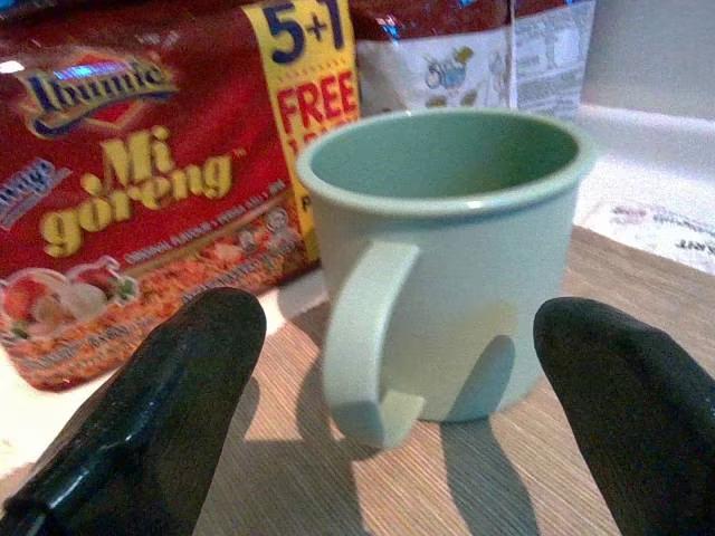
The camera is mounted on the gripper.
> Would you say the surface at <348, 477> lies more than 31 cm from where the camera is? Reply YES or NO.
NO.
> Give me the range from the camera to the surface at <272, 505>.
Approximately 13.2 cm.
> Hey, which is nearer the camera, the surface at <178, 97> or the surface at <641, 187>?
The surface at <178, 97>.
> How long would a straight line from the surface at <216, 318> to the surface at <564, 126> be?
Approximately 11.4 cm.
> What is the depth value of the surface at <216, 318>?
Approximately 8.3 cm.
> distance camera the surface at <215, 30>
Approximately 16.4 cm.
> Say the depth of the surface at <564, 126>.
Approximately 13.6 cm.
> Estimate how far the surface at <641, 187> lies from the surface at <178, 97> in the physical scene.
Approximately 25.4 cm.
